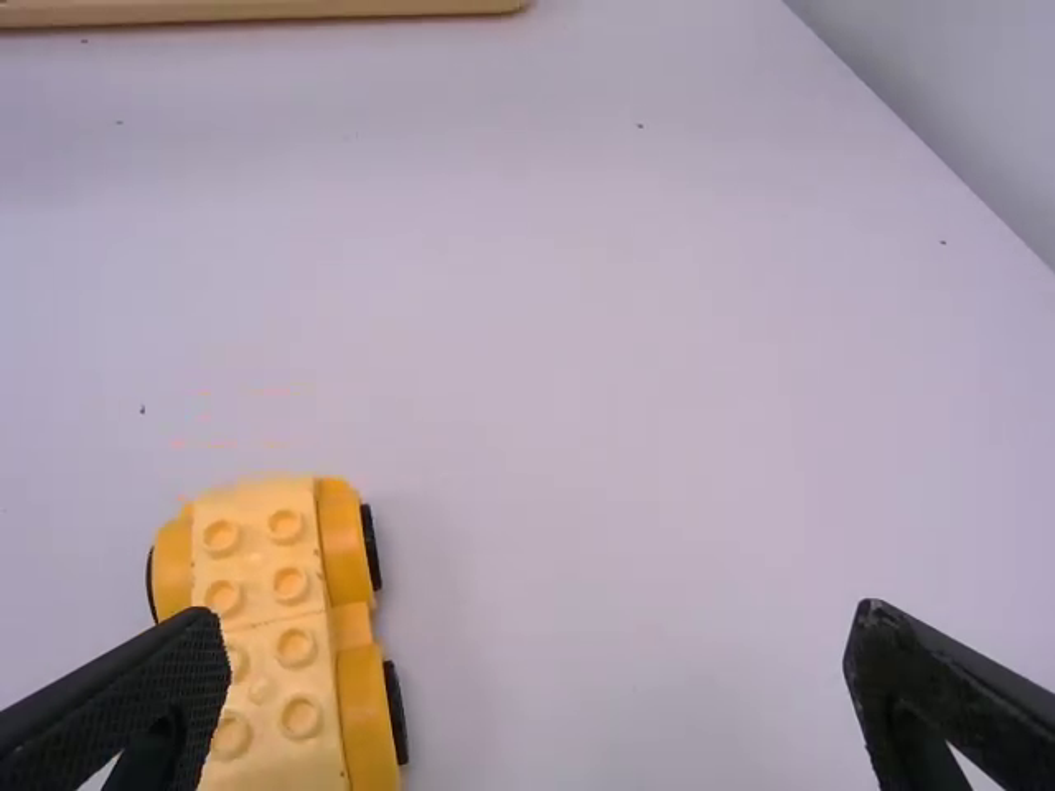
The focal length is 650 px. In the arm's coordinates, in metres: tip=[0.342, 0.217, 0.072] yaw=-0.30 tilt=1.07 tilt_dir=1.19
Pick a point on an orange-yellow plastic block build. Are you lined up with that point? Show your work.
Orange-yellow plastic block build: pixel (269, 552)
Going straight down, the gripper lands at: (481, 744)
Offset right in the picture ≈ -0.059 m
Offset up in the picture ≈ 0.038 m
Picture right, in the arm's axes = (cos(yaw), sin(yaw)) = (cos(-0.30), sin(-0.30)) = (0.955, -0.296)
Picture up, in the arm's axes = (-sin(yaw), cos(yaw)) = (0.296, 0.955)
Move = offset right × picture right + offset up × picture up = -0.059 × (0.955, -0.296) + 0.038 × (0.296, 0.955) = (-0.045, 0.054) m
New position = tip + move = (0.342, 0.217) + (-0.045, 0.054) = (0.297, 0.271) m
Length of the move = √((-0.045)² + 0.054²) = 0.070 m
Lined up (within 0.02 m)? 0.070 ≥ 0.02, so no
